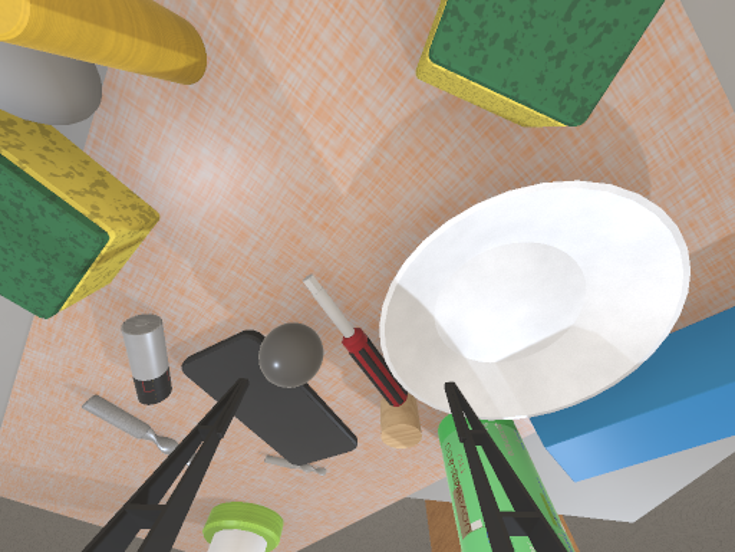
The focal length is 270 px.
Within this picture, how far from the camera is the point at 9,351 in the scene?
8.21 inches

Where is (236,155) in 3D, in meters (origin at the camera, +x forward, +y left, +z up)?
(0.136, 0.066, 0.061)

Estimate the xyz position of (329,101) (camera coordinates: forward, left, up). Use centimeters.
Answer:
(12.4, 1.7, 8.0)

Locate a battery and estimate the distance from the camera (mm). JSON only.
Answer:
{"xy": [148, 357], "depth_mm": 180}

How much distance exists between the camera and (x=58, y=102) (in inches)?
4.04

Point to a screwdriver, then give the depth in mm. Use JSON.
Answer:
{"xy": [361, 348], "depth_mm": 174}

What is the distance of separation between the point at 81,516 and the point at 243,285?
0.450m

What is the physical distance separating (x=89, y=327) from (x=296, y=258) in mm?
166

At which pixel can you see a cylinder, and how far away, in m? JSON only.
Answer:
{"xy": [401, 424], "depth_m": 0.192}

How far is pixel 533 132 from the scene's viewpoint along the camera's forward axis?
12.8 centimetres

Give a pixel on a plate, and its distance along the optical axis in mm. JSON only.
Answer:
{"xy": [536, 299], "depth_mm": 167}

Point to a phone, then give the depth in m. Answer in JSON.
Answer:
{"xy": [270, 406], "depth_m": 0.216}

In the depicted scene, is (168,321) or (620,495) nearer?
(168,321)

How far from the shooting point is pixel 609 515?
306 mm

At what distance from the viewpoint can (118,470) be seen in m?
0.287

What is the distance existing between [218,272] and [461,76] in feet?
0.527

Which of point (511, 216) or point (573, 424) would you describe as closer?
point (511, 216)

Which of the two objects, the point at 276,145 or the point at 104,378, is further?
the point at 104,378

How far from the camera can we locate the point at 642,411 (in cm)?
16.2

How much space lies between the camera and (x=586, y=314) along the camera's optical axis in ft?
0.554

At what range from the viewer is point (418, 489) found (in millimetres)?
288

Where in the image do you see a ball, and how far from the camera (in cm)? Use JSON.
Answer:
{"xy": [290, 355], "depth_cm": 15.4}

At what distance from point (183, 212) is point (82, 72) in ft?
0.208
